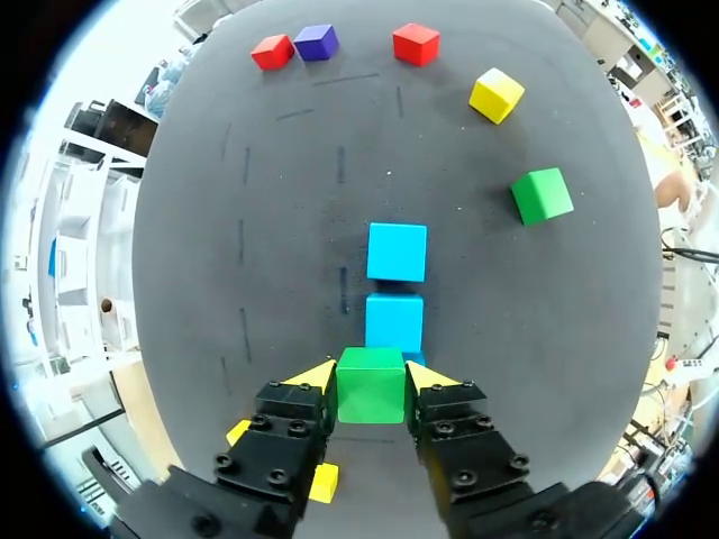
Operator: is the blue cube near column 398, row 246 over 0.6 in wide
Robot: Yes.
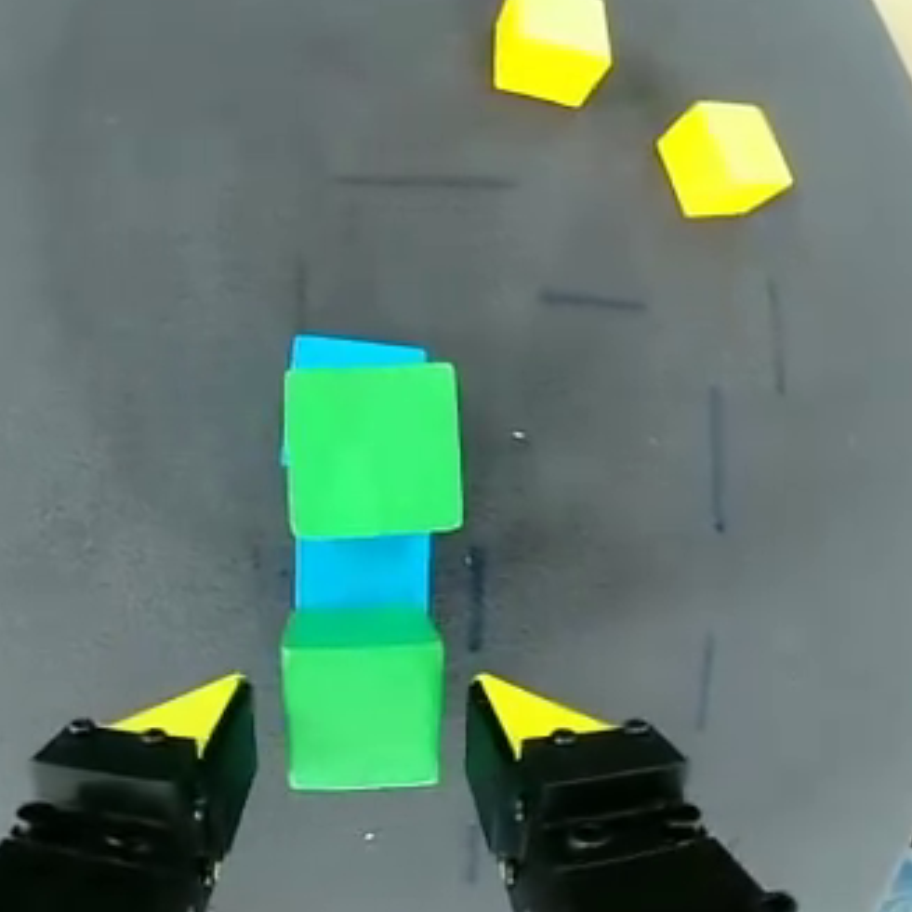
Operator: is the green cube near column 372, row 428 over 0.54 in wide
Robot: Yes.
